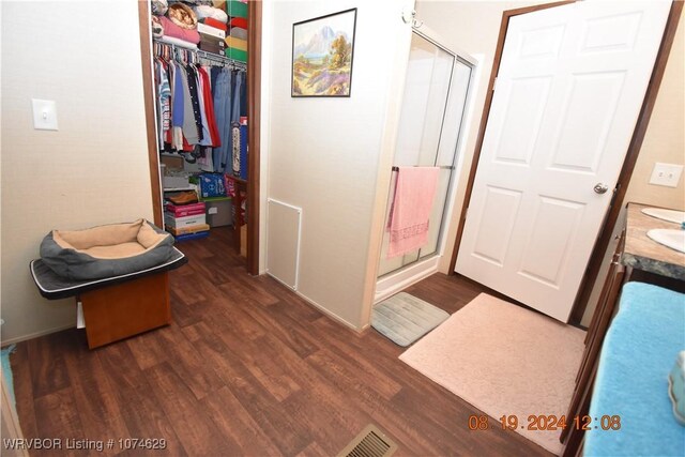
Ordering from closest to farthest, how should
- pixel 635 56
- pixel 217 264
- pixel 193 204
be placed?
pixel 635 56, pixel 217 264, pixel 193 204

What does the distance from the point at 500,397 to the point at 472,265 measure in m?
1.26

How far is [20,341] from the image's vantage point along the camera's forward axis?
5.04ft

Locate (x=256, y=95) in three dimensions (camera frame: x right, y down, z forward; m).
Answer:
(-0.57, -0.89, 2.05)

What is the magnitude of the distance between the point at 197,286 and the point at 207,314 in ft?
1.27

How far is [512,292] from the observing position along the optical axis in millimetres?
2354

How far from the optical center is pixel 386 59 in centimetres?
148

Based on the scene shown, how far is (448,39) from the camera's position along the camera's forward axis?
2.46 meters

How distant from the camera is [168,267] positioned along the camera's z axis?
5.11 ft

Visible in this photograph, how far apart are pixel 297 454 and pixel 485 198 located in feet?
6.94

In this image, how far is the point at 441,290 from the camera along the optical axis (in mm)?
2469

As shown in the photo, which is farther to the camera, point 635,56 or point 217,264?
point 217,264

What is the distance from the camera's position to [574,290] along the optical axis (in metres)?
2.05

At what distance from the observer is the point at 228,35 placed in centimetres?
307

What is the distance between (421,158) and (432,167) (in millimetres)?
104

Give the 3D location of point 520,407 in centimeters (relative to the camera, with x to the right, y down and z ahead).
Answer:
(83, 83, 142)

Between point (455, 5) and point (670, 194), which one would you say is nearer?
point (670, 194)

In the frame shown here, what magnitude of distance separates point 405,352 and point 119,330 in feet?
4.93

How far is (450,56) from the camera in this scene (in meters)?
2.10

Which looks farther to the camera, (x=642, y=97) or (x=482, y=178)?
(x=482, y=178)

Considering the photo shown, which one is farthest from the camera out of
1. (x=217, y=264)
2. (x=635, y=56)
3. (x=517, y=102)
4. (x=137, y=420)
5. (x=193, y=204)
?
(x=193, y=204)

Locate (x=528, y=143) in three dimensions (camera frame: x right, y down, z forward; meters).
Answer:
(1.30, -0.59, 2.14)

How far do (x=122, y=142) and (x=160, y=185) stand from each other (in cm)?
28
